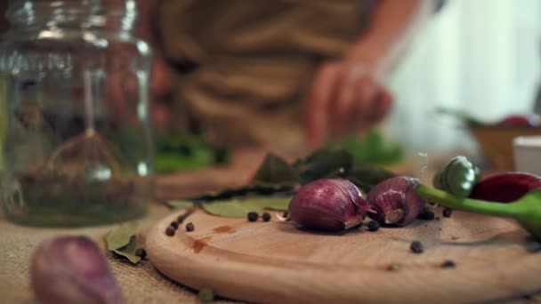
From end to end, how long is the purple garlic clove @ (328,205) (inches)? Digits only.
1.3
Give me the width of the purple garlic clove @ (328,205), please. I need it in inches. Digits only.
0.9
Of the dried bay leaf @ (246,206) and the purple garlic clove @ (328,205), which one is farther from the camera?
dried bay leaf
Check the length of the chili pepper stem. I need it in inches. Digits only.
1.6
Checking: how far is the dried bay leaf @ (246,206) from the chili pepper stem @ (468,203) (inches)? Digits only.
5.1
